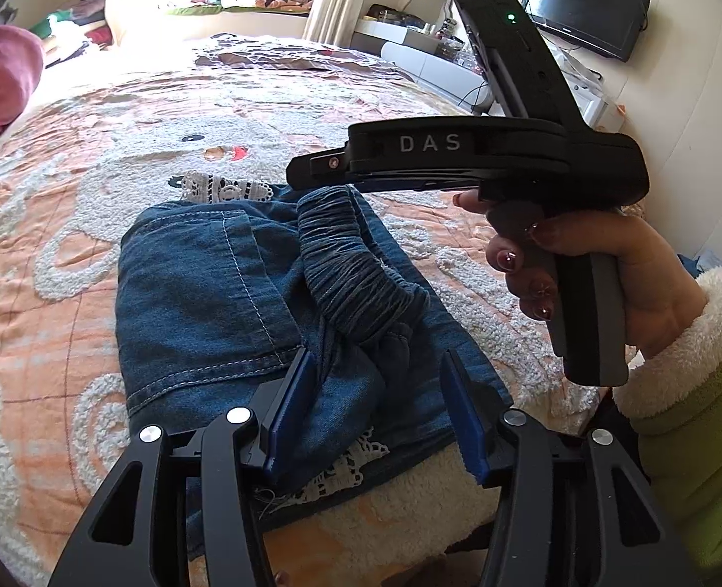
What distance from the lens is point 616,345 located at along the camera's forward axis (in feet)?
0.37

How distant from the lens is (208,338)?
110mm

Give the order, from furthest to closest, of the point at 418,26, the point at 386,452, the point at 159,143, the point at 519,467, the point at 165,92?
the point at 418,26
the point at 165,92
the point at 159,143
the point at 386,452
the point at 519,467

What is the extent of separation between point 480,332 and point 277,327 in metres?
0.15

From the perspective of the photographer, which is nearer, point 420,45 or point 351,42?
point 420,45

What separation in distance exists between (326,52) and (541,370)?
1235 mm

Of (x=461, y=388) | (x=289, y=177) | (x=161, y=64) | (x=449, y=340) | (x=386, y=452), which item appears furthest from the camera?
(x=161, y=64)

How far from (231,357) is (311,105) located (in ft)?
1.65

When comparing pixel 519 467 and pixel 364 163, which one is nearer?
pixel 519 467

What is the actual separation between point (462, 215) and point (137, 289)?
0.32 metres

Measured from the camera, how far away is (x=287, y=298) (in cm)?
13.0

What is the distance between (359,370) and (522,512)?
8.6cm

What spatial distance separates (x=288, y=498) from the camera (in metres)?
0.10

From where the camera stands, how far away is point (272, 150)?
0.32m

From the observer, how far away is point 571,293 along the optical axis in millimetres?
122

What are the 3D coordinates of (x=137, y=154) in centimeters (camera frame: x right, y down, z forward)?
(-25.9, -15.5, 26.0)

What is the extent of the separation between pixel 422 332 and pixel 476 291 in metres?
0.09

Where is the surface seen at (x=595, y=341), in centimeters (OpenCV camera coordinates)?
(11.3, 2.5, 11.8)

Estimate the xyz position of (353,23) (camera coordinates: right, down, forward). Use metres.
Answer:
(-0.098, -2.408, 1.988)

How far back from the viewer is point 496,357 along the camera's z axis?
0.20 metres

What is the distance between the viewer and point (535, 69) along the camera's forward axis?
0.273 ft

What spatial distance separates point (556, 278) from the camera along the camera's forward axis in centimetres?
12.6
